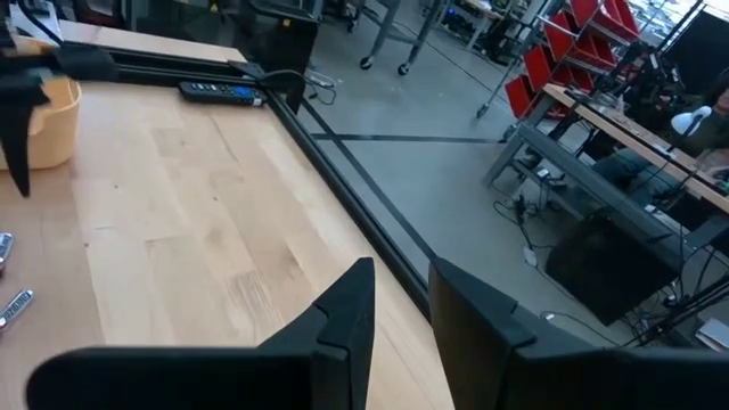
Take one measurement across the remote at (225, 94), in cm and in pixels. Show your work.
True size ≈ 13.4 cm
Endpoints: (180, 91), (265, 97)
Size in pixels = √((265 − 180)² + (97 − 91)²) = 85 px
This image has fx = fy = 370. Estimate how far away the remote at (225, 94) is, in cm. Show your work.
Depth = focal length × true size ÷ size in pixels = 370 × 13.4 ÷ 85 = 58.3 cm
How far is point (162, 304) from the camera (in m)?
0.322
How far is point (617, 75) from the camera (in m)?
2.552
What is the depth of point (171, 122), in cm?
51.2
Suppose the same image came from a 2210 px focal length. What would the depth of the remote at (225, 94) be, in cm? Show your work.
Depth = focal length × true size ÷ size in pixels = 2210 × 13.4 ÷ 85 = 348.4 cm
